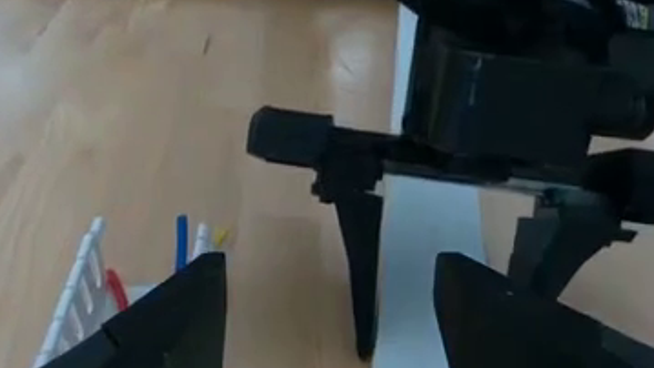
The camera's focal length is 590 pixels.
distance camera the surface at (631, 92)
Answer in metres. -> 0.200 meters
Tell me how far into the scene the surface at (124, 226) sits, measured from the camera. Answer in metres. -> 0.302 meters
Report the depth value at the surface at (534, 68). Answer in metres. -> 0.191 meters
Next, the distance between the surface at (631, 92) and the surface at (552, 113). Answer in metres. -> 0.028 meters
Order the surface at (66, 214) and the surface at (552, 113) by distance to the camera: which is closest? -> the surface at (552, 113)
